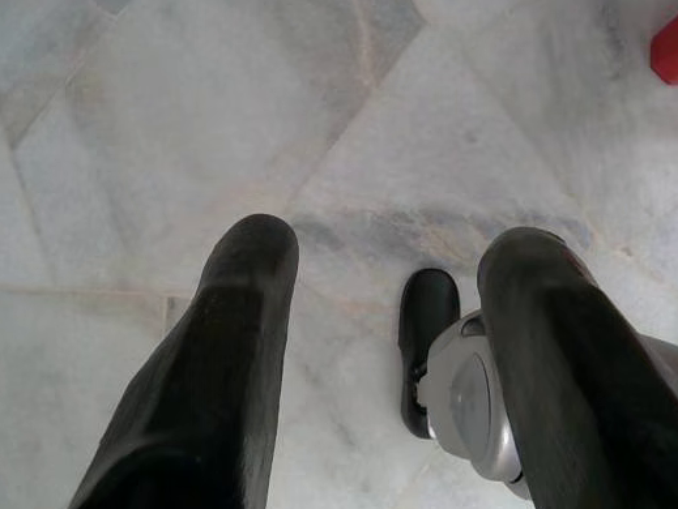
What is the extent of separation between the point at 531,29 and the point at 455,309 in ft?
1.192

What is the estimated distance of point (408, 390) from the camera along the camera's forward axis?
618 mm

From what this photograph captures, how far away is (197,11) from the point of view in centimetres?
67.8

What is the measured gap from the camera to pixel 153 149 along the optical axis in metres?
0.679

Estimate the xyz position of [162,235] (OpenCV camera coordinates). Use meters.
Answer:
(-0.222, -0.024, 0.676)

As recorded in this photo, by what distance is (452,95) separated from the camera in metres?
0.653

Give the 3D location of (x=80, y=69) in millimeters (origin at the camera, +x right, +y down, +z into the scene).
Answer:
(-335, -240, 687)

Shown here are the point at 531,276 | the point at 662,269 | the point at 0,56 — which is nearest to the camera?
the point at 531,276

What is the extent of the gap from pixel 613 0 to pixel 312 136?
414 millimetres

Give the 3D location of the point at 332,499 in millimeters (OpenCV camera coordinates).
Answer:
(-8, 295, 652)

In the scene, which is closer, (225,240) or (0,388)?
(225,240)

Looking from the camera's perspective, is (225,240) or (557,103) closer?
(225,240)

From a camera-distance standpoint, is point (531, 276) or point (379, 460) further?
point (379, 460)

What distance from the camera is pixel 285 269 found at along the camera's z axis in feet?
0.299

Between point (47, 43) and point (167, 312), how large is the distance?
0.386m

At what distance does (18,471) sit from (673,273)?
2.775 feet

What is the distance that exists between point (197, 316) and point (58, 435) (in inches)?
28.68

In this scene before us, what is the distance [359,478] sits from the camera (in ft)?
2.135

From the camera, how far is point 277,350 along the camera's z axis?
86 millimetres

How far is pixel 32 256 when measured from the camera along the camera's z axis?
68.7cm

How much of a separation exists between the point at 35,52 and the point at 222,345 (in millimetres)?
783

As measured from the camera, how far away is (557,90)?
647mm

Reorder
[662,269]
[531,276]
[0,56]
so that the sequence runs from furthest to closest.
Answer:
[0,56], [662,269], [531,276]
